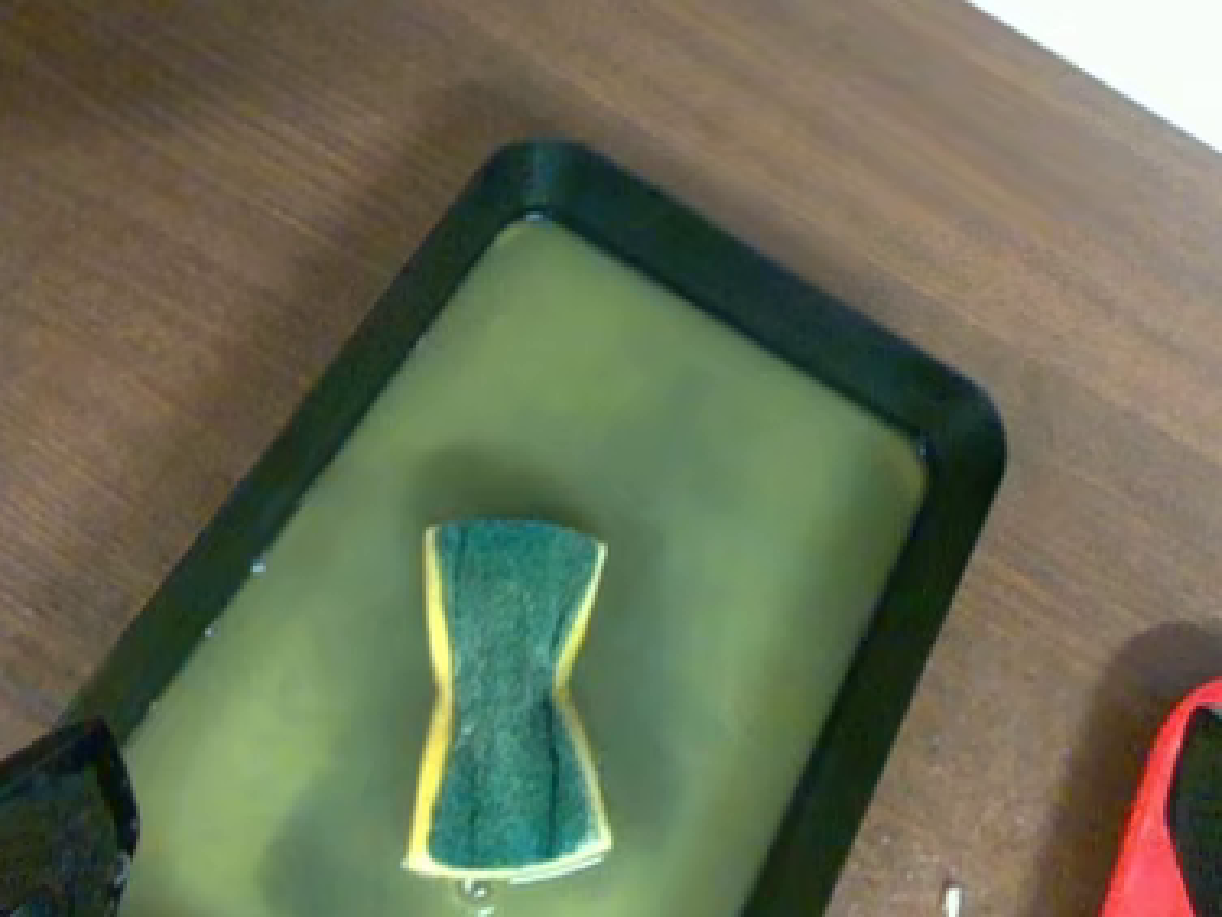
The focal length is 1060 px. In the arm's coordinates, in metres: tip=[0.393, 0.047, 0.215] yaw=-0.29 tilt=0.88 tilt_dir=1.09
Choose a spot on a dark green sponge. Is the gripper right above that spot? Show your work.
Dark green sponge: at (508, 821)
Going straight down, the gripper lands at: (480, 816)
Error right in the picture ≈ 0.008 m
Error up in the picture ≈ -0.001 m
Picture right, in the arm's axes = (cos(yaw), sin(yaw)) = (cos(-0.29), sin(-0.29)) = (0.958, -0.286)
Picture up, in the arm's axes = (-sin(yaw), cos(yaw)) = (0.286, 0.958)
Move = error right × picture right + error up × picture up = 0.008 × (0.958, -0.286) + (-0.001) × (0.286, 0.958) = (0.007, -0.003) m
Goal = tip + move = (0.393, 0.047) + (0.007, -0.003) = (0.400, 0.044) m
Distance to move = √(0.007² + (-0.003)²) = 0.008 m
Lined up (within 0.02 m)? 0.008 < 0.02, so yes
